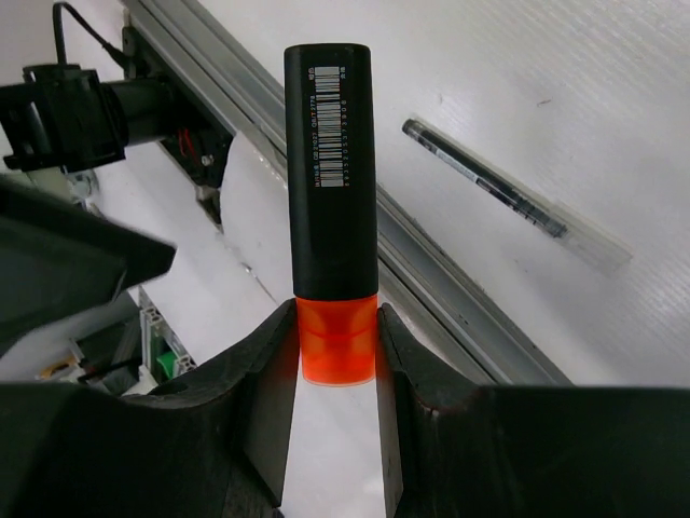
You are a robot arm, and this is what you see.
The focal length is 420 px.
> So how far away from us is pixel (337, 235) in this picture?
I'd say 12.6 centimeters.
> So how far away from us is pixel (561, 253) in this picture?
I'd say 22.7 centimeters.
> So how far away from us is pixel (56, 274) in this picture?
I'd say 12.3 centimeters.
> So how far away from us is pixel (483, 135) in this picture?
I'd say 23.3 centimeters.
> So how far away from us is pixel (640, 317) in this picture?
I'd say 21.1 centimeters.
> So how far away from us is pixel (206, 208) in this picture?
I'd say 49.3 centimeters.
